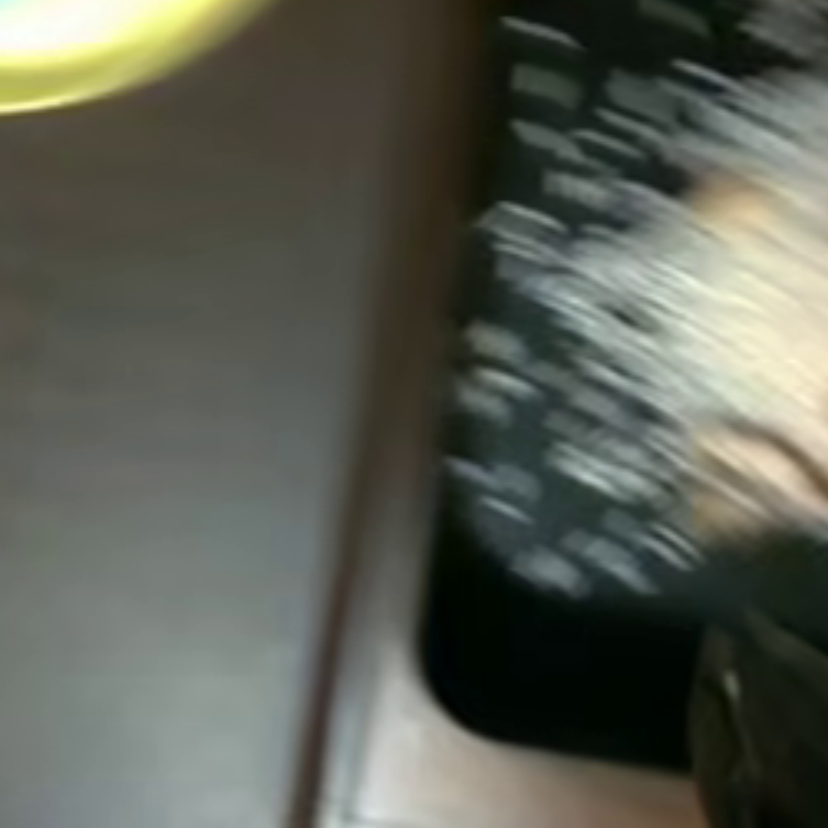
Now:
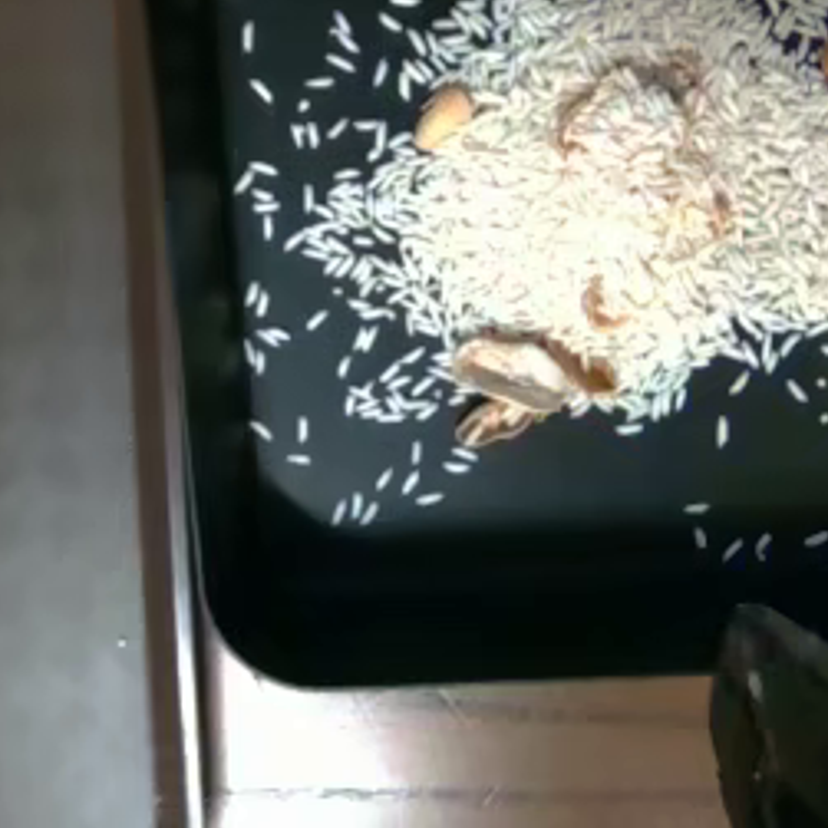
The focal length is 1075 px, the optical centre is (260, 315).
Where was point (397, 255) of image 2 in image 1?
[649, 327]
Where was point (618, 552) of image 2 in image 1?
hidden
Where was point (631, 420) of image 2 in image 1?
out of view
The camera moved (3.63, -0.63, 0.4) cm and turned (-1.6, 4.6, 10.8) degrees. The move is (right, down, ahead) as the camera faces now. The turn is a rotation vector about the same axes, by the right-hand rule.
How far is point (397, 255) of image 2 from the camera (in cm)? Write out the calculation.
Match in image 1: (649, 327)
Lens distortion: small
Without the rotation = (649, 327) rotated by (1.6, -4.6, -10.8) degrees = (547, 234)
Shift in x = 547 − 397 = 150 px
Pixels from centre = 547 − 260 = 287 px
Depth = (focal length × move right − pixels from centre × move ahead) ÷ shift = (1075 × 3.63 − 287 × 0.4) ÷ 150 = (3902.25 − 114.8) ÷ 150 = 3787.45 ÷ 150 = 25.2 cm
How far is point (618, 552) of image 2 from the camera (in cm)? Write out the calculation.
Match in image 1: hidden, so can't triangulate
Depth by eye ≈ 26.6 cm
